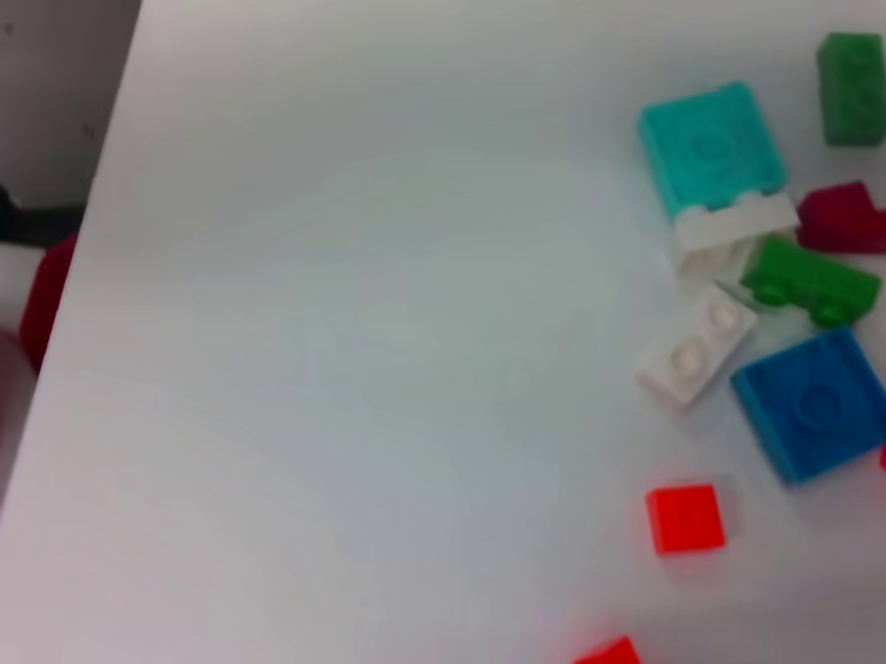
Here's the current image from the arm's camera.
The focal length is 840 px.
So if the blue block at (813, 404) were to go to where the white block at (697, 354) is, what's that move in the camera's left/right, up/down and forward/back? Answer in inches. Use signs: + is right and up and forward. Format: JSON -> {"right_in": -1.1, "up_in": 0.5, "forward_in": 0.1}
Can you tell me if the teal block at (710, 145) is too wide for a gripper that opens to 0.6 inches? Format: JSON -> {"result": true}
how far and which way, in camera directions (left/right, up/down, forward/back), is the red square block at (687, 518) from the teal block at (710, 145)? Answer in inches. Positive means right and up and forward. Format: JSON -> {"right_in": -0.6, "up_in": -3.9, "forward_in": -1.1}
